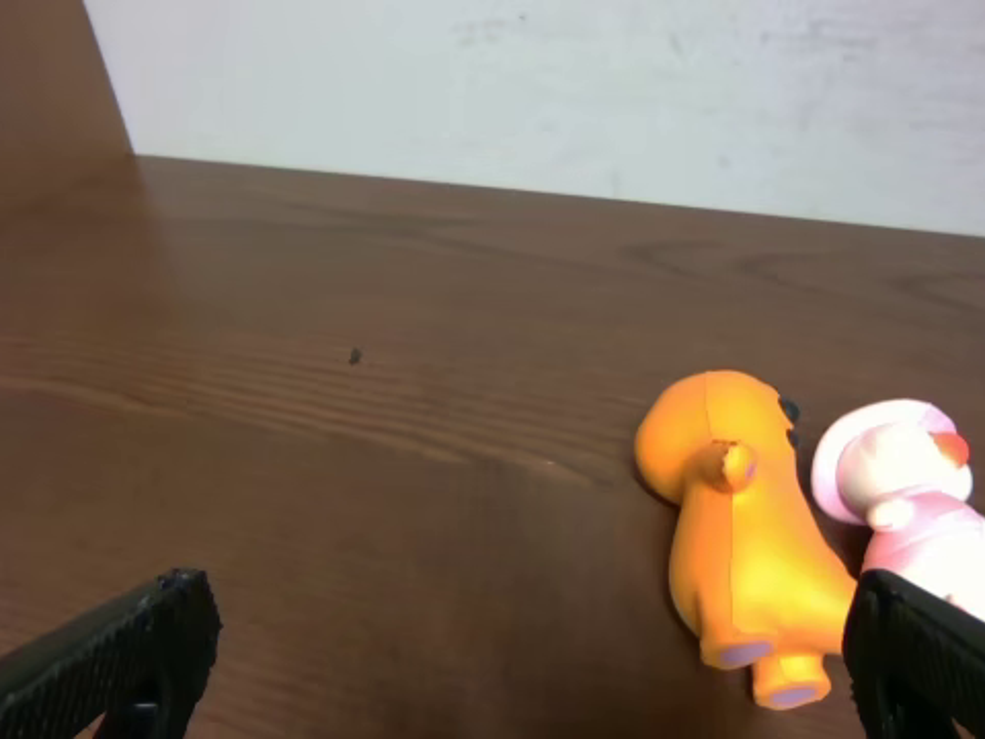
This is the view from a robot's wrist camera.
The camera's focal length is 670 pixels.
sideways offset the orange toy vs gripper
Answer in millimetres. No need to be exact. -> right by 83
What is the distance between the camera and the orange toy in millimetres? No need to be exact. -> 223
